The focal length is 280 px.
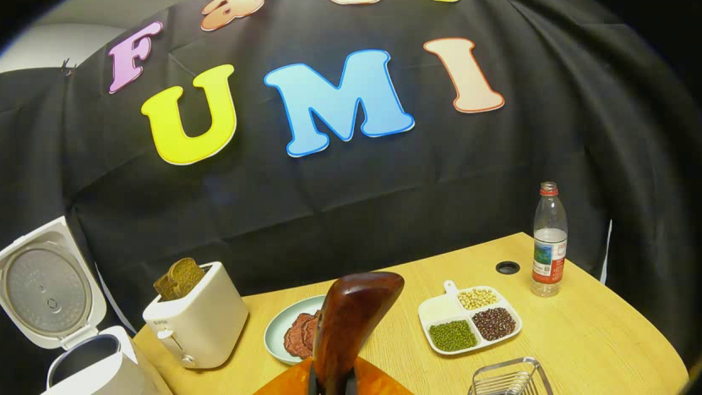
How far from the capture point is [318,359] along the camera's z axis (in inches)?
3.70

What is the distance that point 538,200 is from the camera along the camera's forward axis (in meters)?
0.694

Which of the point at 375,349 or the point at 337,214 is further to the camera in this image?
the point at 337,214

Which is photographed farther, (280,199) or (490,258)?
(280,199)

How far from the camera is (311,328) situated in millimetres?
442

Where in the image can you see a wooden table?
[580,367]

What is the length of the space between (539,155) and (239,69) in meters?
0.915

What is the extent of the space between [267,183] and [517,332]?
70.2 centimetres

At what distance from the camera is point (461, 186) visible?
2.345ft

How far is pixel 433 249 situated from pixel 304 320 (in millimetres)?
437

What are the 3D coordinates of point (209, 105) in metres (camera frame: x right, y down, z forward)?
(-0.405, -0.331, 0.690)

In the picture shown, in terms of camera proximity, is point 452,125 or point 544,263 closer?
point 544,263

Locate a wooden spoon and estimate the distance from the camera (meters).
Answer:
[348, 325], 0.087 meters

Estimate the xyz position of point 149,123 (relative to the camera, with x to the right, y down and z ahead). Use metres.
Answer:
(-0.631, -0.309, 0.672)

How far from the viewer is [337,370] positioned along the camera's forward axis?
92 millimetres

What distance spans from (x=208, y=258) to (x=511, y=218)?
961mm

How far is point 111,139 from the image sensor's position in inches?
26.34

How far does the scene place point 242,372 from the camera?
1.192 ft

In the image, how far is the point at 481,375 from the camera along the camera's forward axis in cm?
24.5
